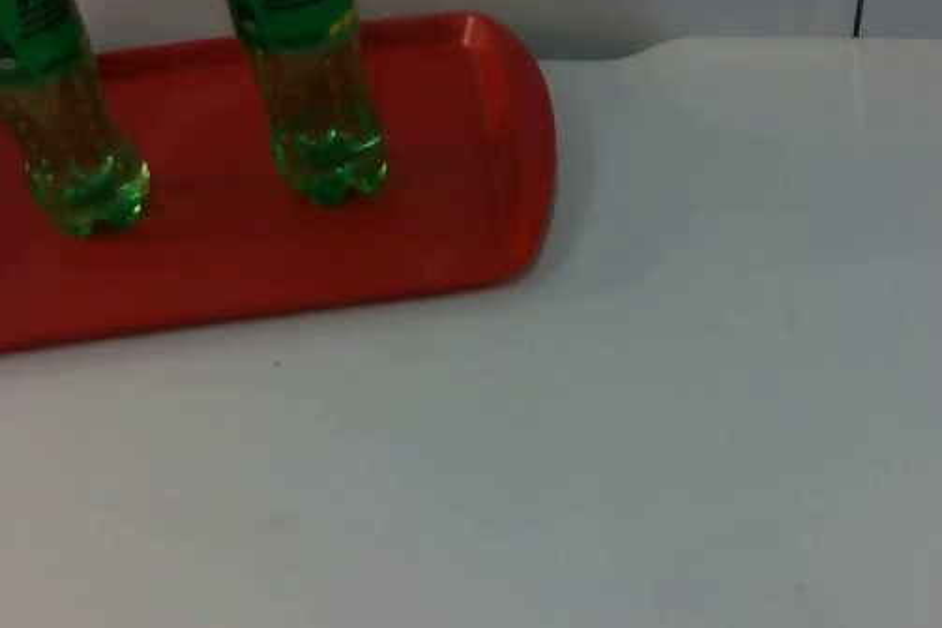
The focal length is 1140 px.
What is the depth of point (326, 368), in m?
0.557
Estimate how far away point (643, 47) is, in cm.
74.3
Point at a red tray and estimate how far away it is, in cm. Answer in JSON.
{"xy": [231, 246], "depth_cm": 61.3}
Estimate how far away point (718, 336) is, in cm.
56.0
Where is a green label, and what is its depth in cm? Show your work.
Pixel: (276, 12)
Opposite edges: (233, 14), (354, 14)
Apparent size = 354 − 233 = 121 px
Actual size ≈ 5.7 cm
Depth = focal length × actual size / apparent size = 1140 × 5.7 / 121 = 53.7 cm
